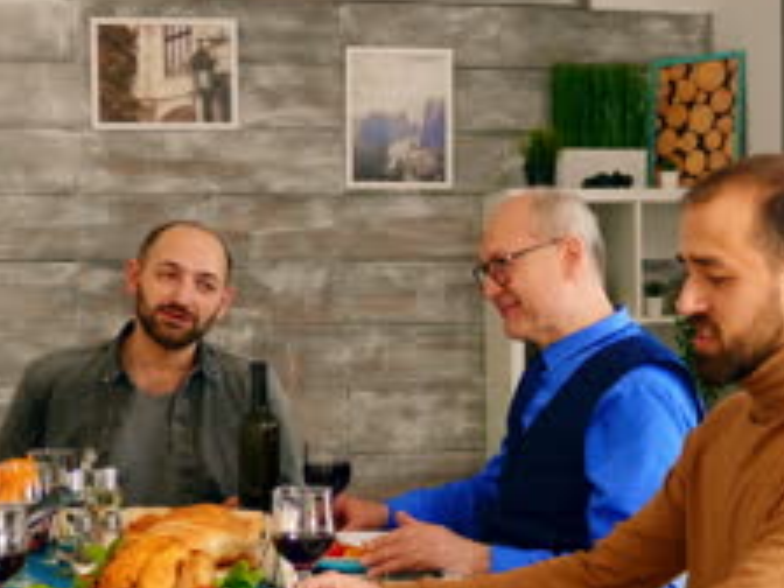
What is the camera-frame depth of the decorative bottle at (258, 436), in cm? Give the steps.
Edges: (262, 360), (257, 509)
True size across the line of sight ≈ 28.7 cm
Size in pixels = sqrt((262 - 257)^2 + (509 - 360)^2) = 149 px
Focal length ≈ 1600 px
Distance from the camera = focal length * true size / size in pixels = 1600 * 28.7 / 149 = 308.2 cm
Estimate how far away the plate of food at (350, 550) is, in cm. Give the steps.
Edges: (317, 568), (384, 533)
True size across the line of sight ≈ 12.7 cm
Size in pixels = sqrt((384 - 317)^2 + (568 - 533)^2) = 76 px
Distance from the camera = focal length * true size / size in pixels = 1600 * 12.7 / 76 = 267.4 cm
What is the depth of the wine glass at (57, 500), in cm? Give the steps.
Edges: (62, 448), (62, 561)
True size across the line of sight ≈ 19.8 cm
Size in pixels = 561 - 448 = 113 px
Distance from the camera = focal length * true size / size in pixels = 1600 * 19.8 / 113 = 280.4 cm
